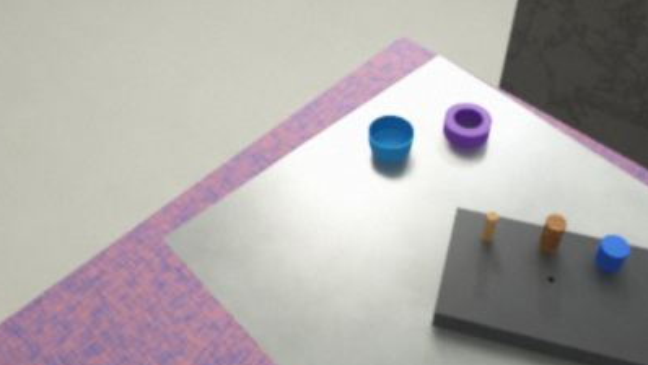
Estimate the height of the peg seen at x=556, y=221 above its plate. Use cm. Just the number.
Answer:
3.4
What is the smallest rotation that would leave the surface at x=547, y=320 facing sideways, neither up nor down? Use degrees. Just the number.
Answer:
90
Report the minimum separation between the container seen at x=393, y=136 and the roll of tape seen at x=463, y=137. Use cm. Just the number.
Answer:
3.6
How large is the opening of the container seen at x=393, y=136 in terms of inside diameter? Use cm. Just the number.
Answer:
4.7
